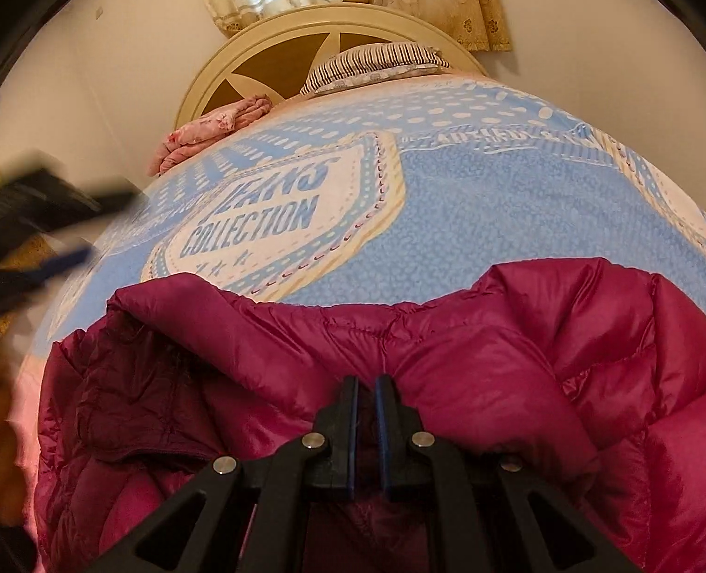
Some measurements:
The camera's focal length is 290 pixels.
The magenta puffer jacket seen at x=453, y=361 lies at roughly 9.3 cm from the camera.
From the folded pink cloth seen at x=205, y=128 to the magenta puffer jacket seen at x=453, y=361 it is 127.6 cm.
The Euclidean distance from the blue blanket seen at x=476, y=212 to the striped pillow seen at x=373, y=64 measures 113.5 cm.
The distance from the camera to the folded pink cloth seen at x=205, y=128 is 94.4 cm.
